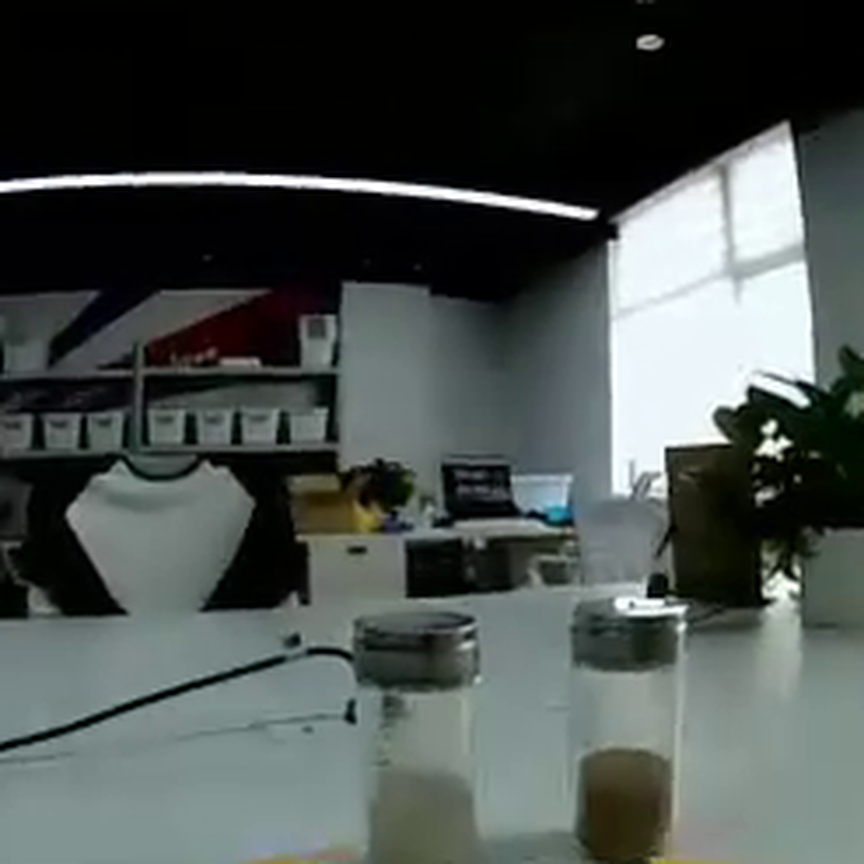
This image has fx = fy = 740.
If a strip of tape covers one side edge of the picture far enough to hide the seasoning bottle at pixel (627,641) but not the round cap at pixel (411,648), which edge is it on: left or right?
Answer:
Right.
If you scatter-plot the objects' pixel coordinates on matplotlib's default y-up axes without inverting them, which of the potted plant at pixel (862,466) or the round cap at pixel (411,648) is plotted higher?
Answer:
The round cap.
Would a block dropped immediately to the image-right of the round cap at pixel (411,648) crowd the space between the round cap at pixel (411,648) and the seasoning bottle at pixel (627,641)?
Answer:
Yes.
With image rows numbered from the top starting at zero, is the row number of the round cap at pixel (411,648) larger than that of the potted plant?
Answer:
Yes.
